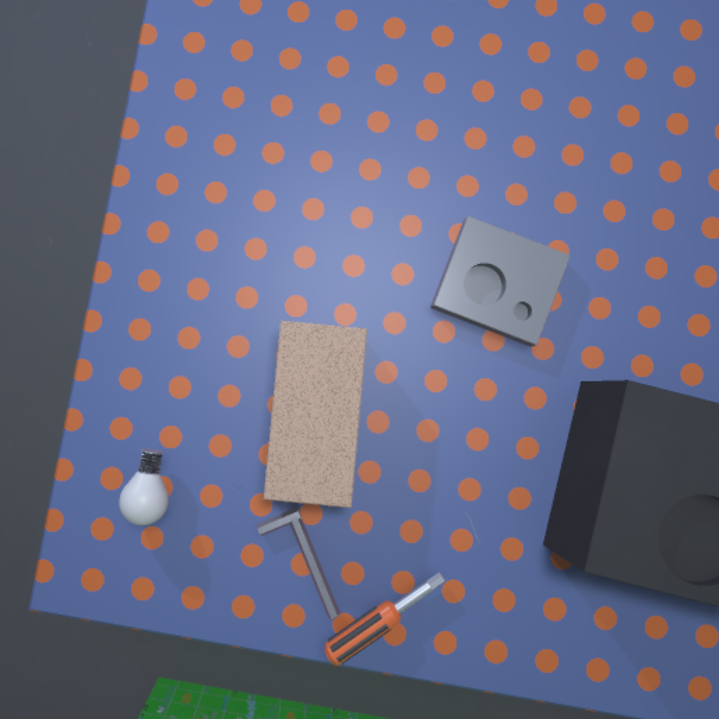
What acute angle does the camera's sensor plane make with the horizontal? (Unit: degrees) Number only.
6
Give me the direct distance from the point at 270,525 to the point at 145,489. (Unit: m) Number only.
0.08
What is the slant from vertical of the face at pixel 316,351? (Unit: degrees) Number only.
90
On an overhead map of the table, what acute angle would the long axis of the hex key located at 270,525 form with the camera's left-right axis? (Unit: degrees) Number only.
67
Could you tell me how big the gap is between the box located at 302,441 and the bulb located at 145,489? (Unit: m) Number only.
0.06
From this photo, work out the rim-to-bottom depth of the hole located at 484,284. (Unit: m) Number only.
0.01
